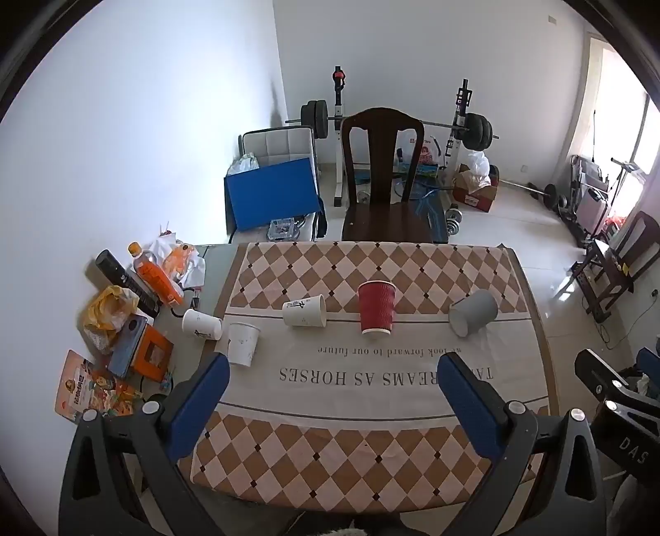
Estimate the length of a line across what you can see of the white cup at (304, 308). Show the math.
True span ≈ 6.4 cm
Endpoints: (304, 298), (304, 327)
Span in pixels = 327 − 298 = 29 px
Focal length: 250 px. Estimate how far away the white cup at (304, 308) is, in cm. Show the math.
Distance = focal length × true span / span in pixels = 250 × 6.4 / 29 = 55.2 cm
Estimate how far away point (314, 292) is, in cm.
65.0
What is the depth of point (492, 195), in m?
1.804
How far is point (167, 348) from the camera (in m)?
0.541
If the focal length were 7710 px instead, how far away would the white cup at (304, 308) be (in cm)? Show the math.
Distance = focal length × true span / span in pixels = 7710 × 6.4 / 29 = 1701.5 cm
